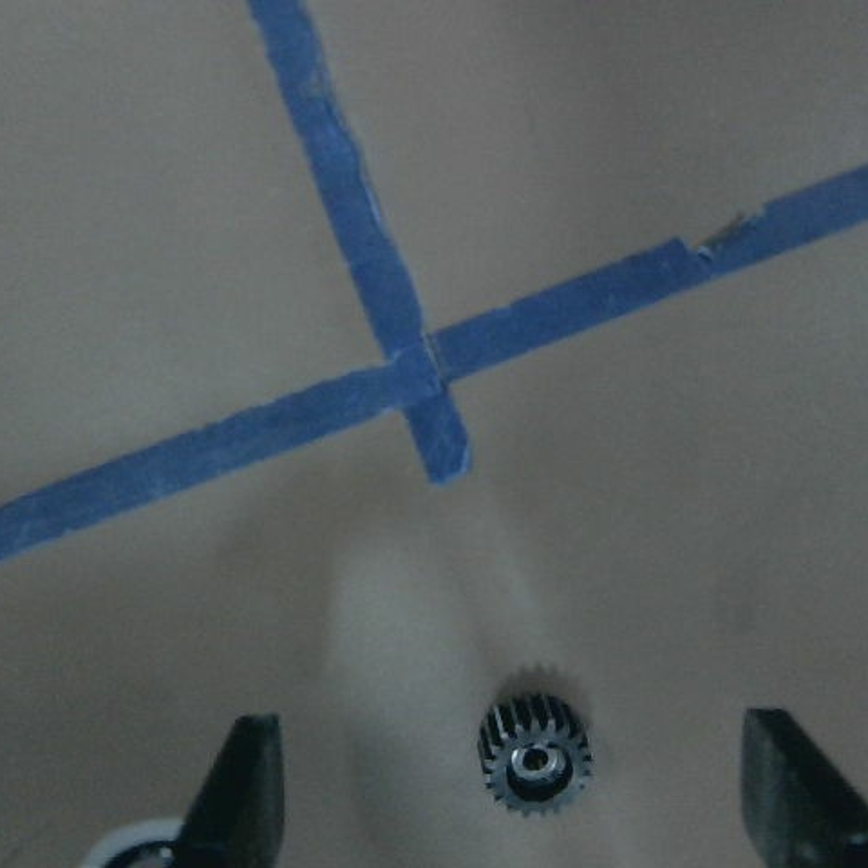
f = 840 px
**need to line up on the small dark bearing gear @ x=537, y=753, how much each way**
Slide 0.3 inches to the right and 0.3 inches down.

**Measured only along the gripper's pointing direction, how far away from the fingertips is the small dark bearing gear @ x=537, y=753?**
Something like 0.4 inches.

